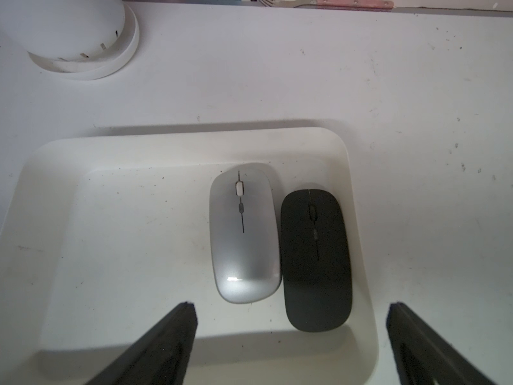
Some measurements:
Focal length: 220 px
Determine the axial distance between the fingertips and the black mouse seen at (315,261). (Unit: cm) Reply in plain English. 7.3 centimeters ahead.
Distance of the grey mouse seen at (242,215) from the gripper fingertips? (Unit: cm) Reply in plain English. The grey mouse seen at (242,215) is 10.2 centimeters away.
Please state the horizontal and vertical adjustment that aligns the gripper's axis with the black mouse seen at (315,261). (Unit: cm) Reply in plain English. Aligning the claw with the black mouse seen at (315,261) in the gripper's frame takes 2.1 centimeters right and 4.0 centimeters down.
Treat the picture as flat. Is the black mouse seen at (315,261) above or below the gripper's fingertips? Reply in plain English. In the picture, the black mouse seen at (315,261) is above the gripper's fingertips.
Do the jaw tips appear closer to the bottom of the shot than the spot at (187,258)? Yes.
